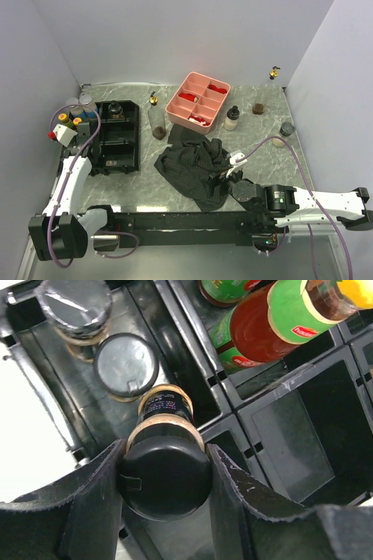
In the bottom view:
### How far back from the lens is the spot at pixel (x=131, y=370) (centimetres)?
Around 17.4 cm.

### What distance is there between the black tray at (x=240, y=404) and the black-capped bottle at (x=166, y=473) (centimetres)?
Around 12.0 cm.

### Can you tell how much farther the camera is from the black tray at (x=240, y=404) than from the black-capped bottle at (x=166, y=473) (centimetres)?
Around 10.3 cm.

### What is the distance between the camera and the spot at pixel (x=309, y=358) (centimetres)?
Around 27.5 cm.

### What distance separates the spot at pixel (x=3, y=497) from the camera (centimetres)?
Around 25.3 cm.

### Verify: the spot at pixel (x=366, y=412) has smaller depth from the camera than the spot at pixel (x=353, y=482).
Yes.

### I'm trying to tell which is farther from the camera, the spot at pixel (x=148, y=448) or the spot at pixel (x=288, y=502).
The spot at pixel (x=148, y=448).

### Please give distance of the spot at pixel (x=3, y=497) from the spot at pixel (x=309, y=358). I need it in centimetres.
Around 31.7 cm.

